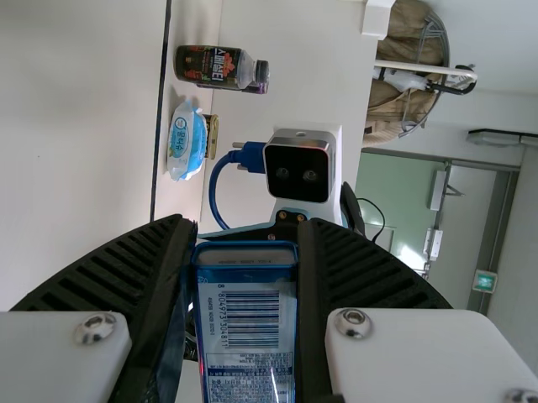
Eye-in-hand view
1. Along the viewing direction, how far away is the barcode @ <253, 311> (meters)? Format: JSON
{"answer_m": 0.108}
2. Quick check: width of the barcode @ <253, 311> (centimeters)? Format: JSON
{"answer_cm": 1.7}
